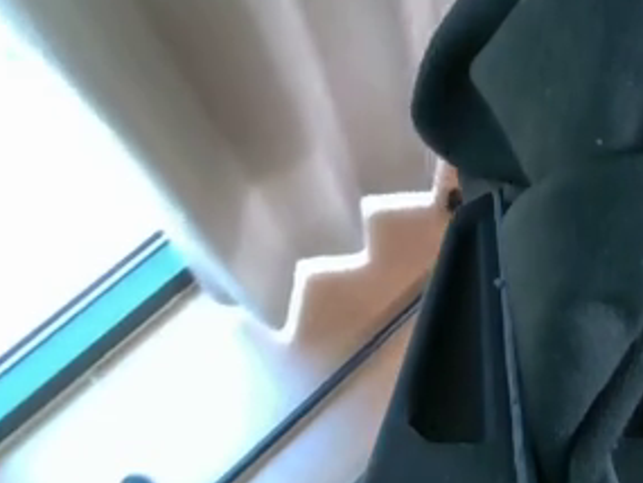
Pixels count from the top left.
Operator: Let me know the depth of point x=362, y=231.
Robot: 55 in.
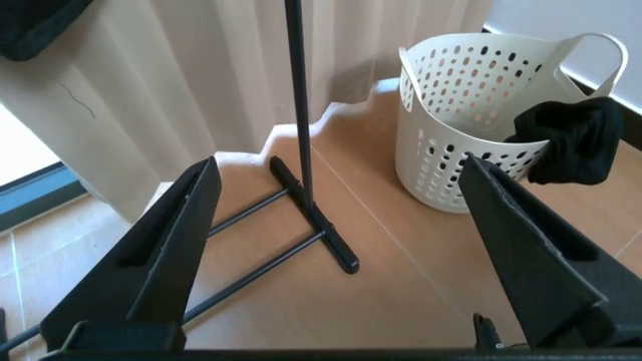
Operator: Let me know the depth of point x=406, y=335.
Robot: 29 in.
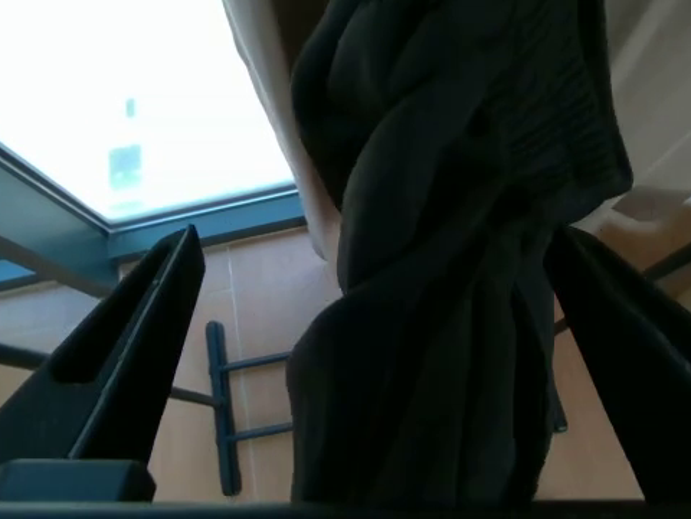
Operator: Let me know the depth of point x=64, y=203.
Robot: 43 in.
